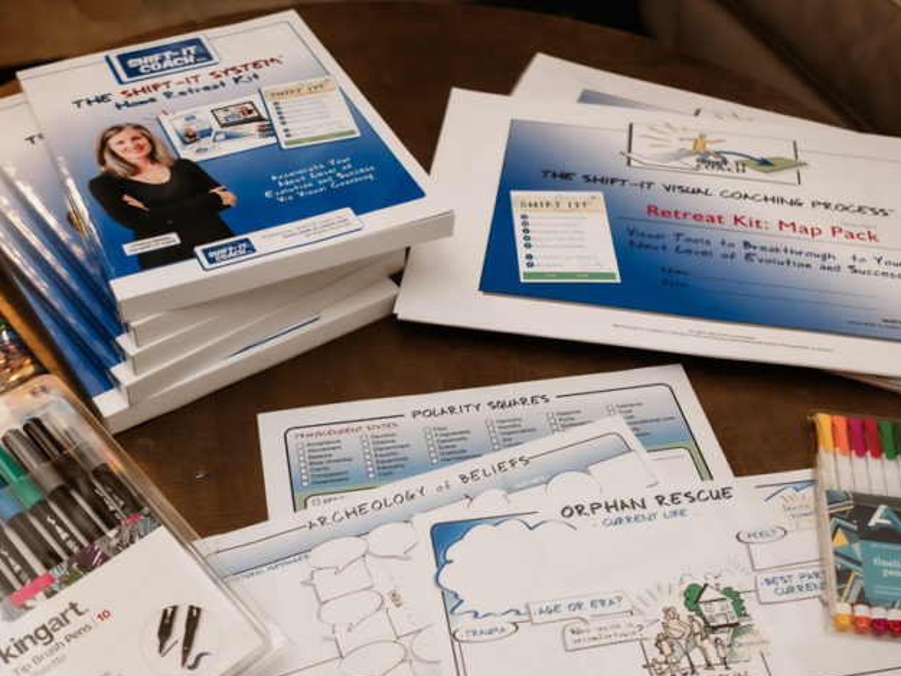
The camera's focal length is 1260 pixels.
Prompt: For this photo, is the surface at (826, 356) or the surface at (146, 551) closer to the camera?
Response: The surface at (146, 551).

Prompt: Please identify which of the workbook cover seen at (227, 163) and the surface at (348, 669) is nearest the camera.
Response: The surface at (348, 669).

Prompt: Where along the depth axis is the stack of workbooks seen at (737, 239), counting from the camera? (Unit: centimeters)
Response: 80.0 cm.

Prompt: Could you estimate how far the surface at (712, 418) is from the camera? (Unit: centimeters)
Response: 73.6 cm.

